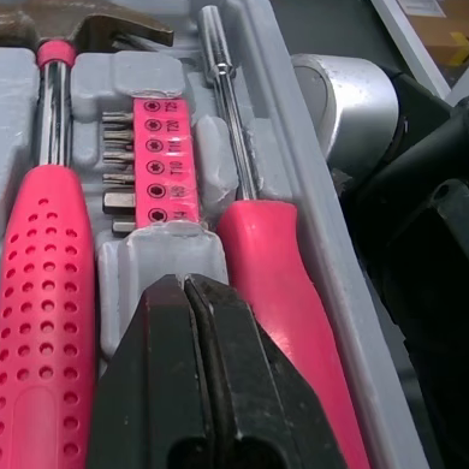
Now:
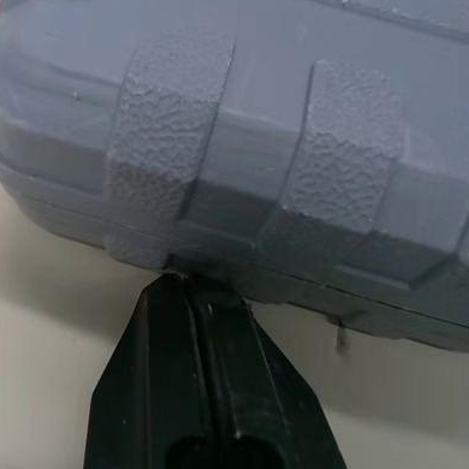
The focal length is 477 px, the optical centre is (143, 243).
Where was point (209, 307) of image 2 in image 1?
on the gripper
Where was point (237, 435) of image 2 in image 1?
on the gripper
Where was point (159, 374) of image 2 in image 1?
on the gripper
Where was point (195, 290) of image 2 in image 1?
on the gripper
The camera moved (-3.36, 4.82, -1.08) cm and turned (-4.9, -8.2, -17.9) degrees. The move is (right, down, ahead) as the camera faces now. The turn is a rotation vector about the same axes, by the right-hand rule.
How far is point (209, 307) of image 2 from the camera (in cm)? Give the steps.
Same point in image 1: it moves with the camera, so can't triangulate
Estimated depth ≈ 7.0 cm
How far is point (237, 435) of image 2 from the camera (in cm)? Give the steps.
Same point in image 1: it moves with the camera, so can't triangulate
Estimated depth ≈ 5.5 cm
